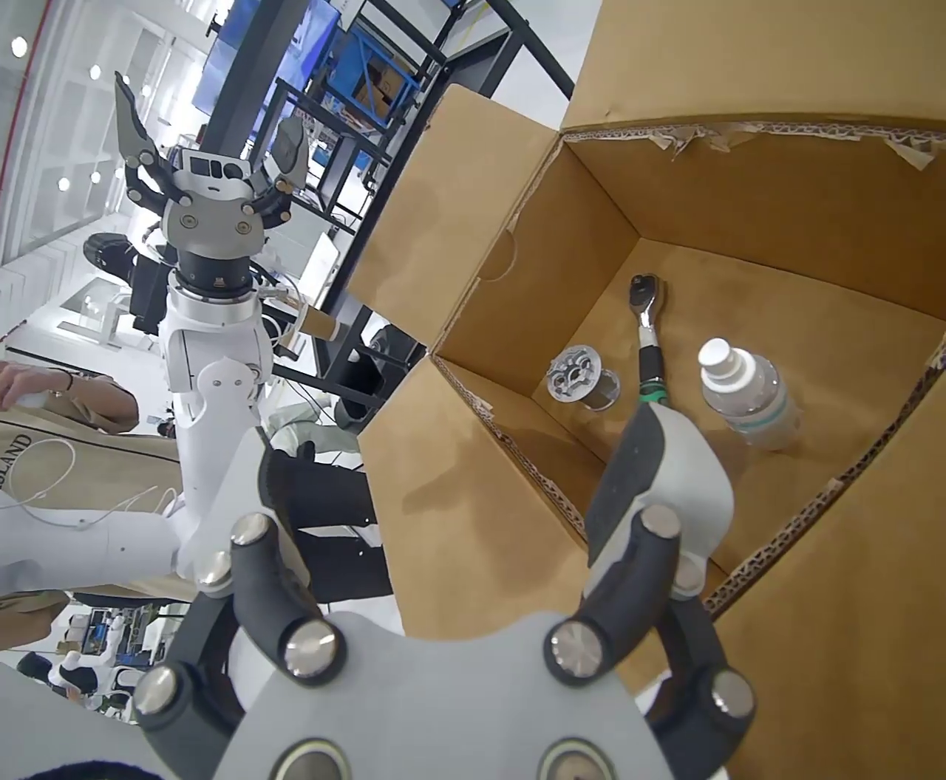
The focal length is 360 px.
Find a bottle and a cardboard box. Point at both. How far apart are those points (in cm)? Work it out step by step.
Bottle: pixel (743, 385), depth ≈ 18.4 cm
Cardboard box: pixel (800, 242), depth ≈ 22.6 cm
Gap in the image plane ≈ 12.9 cm
Depth gap = 22.6 - 18.4 = 4.2 cm
Straight-line distance = √(gap in the image plane² + depth gap²) = √(12.9² + 4.2²) = 13.6 cm
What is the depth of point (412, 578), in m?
0.227
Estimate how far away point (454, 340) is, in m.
0.369
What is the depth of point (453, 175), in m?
0.336
